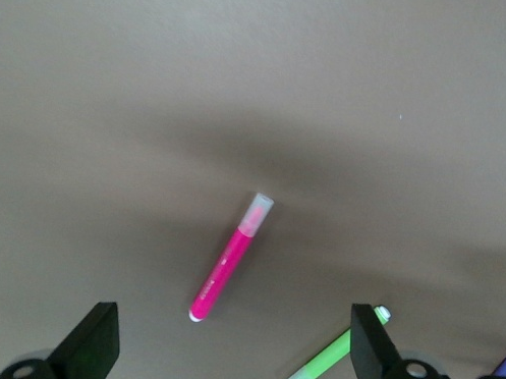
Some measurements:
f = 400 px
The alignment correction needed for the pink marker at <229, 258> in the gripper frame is 1.6 cm left and 3.3 cm down.
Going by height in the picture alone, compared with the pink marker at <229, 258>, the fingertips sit lower.
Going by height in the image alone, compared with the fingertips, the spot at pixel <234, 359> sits lower.
